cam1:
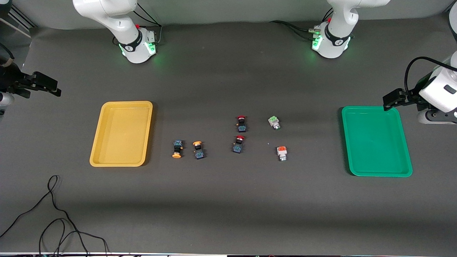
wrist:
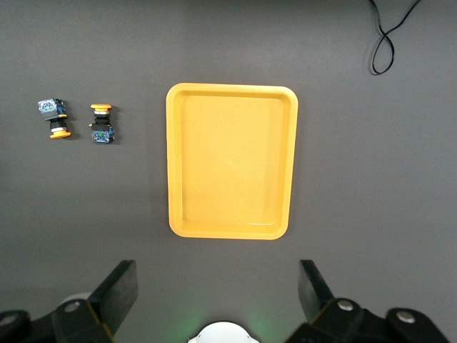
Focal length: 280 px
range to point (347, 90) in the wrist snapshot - 0.573 m.
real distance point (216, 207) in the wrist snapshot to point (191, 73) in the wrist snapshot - 0.294 m.
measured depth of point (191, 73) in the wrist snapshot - 0.568 m.
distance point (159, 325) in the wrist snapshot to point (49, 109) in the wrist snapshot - 0.580 m.
